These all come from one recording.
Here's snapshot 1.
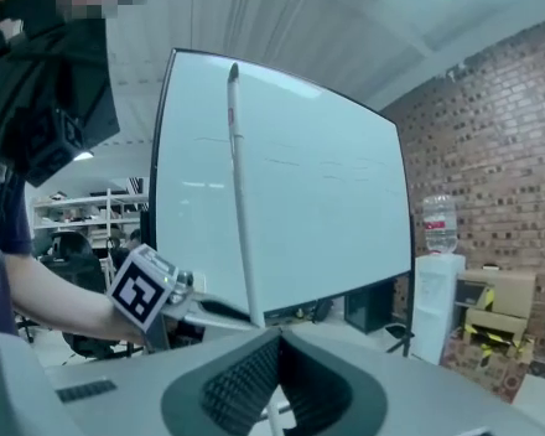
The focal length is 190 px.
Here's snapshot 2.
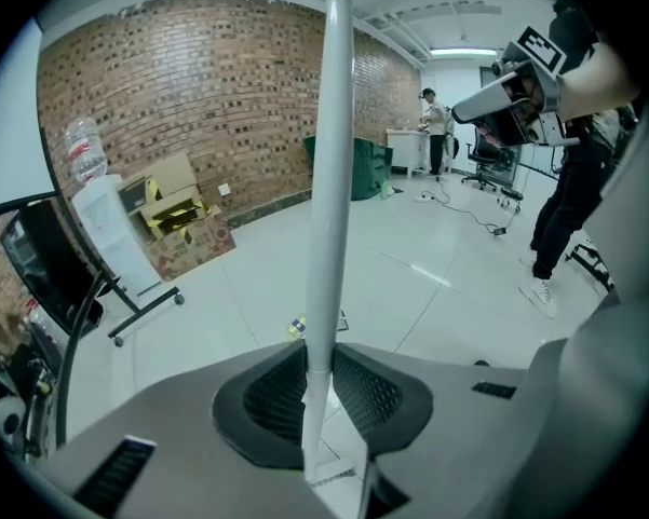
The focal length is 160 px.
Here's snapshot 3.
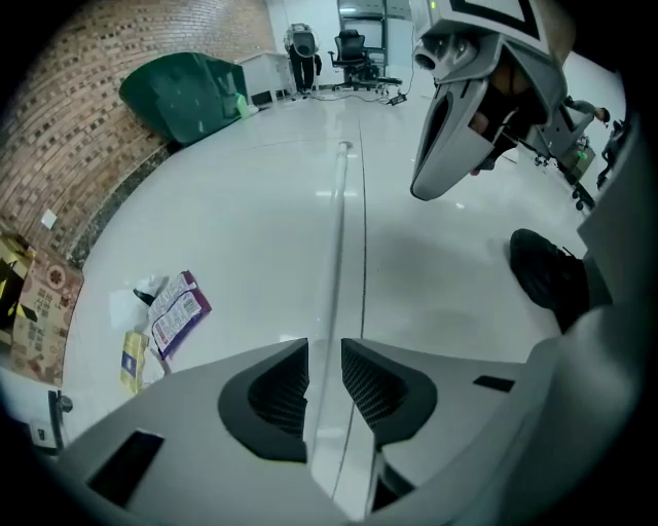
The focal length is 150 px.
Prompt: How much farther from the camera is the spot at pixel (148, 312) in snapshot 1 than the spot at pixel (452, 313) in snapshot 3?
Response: 36 mm

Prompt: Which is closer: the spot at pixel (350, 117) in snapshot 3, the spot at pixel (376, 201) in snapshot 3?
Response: the spot at pixel (376, 201) in snapshot 3

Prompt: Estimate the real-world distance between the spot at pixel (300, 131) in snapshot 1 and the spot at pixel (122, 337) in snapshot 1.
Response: 735 mm

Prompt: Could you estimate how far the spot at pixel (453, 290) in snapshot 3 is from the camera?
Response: 149 mm

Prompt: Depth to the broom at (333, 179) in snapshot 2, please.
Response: 82 mm

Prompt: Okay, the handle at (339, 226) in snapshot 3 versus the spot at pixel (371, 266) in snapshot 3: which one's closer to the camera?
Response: the spot at pixel (371, 266) in snapshot 3

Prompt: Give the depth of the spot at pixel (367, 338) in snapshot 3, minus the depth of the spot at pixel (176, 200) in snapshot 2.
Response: -615 mm

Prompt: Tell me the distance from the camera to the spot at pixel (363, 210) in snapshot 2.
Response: 1471 mm

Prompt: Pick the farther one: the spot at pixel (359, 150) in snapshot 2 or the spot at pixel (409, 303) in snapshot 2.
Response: the spot at pixel (359, 150) in snapshot 2

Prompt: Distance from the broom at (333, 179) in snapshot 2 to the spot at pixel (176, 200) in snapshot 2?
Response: 1178 mm

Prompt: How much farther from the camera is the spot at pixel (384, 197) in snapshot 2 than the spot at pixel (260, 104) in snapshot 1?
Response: 1123 mm

